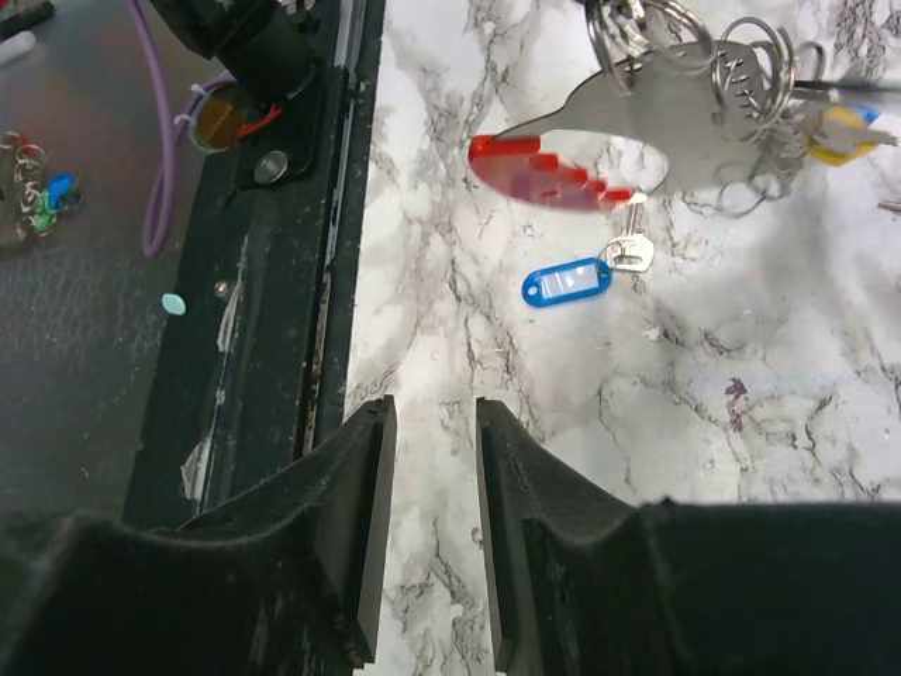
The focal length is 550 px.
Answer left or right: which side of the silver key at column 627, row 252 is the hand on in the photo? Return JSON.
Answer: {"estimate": "left"}
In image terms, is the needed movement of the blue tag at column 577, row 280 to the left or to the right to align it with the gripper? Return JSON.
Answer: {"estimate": "left"}
